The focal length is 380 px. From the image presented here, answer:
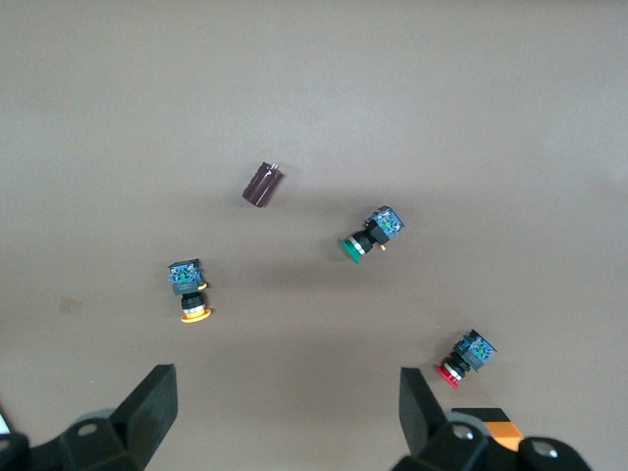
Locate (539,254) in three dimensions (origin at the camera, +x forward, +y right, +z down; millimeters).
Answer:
(513, 303, 24)

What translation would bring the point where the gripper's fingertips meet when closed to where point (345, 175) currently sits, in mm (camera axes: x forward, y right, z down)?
(326, 49, -139)

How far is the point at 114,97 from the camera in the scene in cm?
46.8

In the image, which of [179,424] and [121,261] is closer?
[121,261]

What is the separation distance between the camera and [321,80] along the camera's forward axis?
467mm

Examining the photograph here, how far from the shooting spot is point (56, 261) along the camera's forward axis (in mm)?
509

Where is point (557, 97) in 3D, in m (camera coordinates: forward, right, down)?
(0.474, 0.304, -0.176)

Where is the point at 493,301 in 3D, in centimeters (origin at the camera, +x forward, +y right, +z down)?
(52.6, 24.6, 9.0)

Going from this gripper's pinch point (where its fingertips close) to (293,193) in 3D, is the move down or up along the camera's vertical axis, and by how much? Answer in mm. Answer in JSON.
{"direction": "up", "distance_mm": 116}

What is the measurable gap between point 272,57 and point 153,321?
38.5cm

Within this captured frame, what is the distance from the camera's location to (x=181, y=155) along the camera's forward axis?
1.585 feet

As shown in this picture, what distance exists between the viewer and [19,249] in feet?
1.657

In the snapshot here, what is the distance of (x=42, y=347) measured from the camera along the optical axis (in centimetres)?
53.3

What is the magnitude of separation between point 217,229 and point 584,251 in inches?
19.59

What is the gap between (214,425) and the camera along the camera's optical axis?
0.560 m

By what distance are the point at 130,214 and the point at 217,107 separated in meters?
0.181

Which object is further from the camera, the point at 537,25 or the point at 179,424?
the point at 179,424

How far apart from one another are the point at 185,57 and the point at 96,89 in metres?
0.119

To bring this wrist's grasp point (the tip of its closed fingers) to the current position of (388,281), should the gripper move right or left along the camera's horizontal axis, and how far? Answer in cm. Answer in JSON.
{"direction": "right", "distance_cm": 10.8}

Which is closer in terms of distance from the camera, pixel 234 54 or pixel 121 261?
pixel 234 54

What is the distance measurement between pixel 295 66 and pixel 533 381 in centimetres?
54.9

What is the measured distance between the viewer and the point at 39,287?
0.516m

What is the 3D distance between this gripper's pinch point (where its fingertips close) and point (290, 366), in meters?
0.399

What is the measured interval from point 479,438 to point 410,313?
1.438 ft

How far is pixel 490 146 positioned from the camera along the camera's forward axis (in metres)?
0.485
